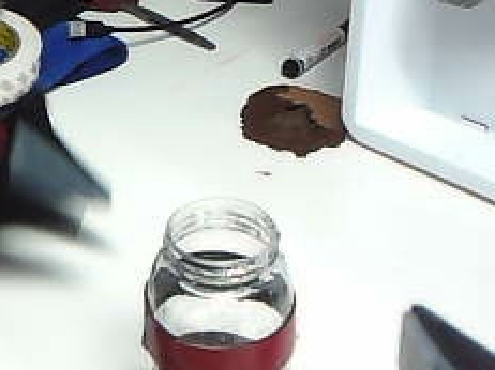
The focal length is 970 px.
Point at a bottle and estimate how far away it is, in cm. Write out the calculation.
Location: (217, 291)
Endpoints: (146, 352), (290, 352)
Apparent size = 290 − 146 = 144 px
Actual size ≈ 5.9 cm
Distance from the camera = focal length × actual size ÷ apparent size = 970 × 5.9 ÷ 144 = 39.7 cm
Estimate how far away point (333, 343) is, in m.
0.52
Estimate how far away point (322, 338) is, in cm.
52.1
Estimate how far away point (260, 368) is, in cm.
39.1
